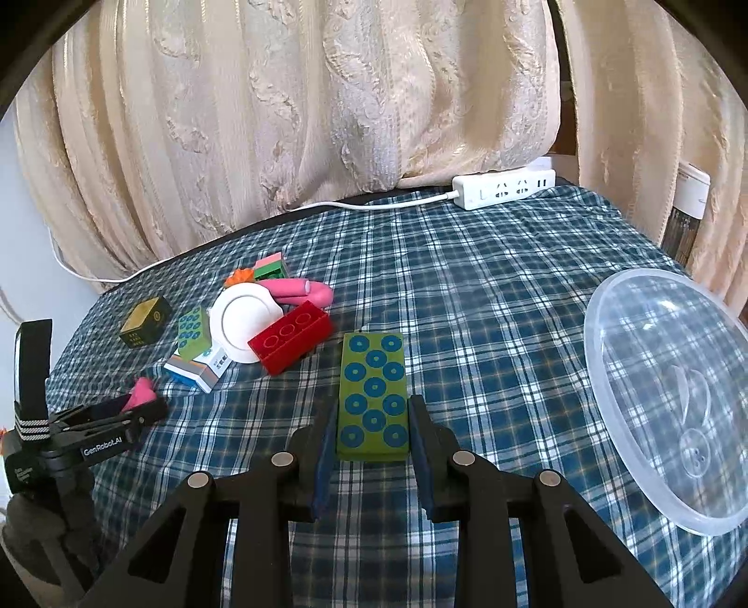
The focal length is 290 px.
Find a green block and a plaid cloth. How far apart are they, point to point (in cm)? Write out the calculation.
Green block: pixel (372, 406), depth ≈ 11.1 cm
Plaid cloth: pixel (486, 294), depth ≈ 23.4 cm
Difference across the image ≈ 11.4 cm
Depth difference = 23.4 − 11.1 = 12.3 cm
Total distance = √(difference across the image² + depth difference²) = √(11.4² + 12.3²) = 16.8 cm
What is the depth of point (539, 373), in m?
0.170
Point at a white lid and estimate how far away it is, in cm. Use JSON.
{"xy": [245, 309], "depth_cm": 21.9}
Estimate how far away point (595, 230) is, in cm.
27.7
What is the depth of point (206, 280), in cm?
37.3
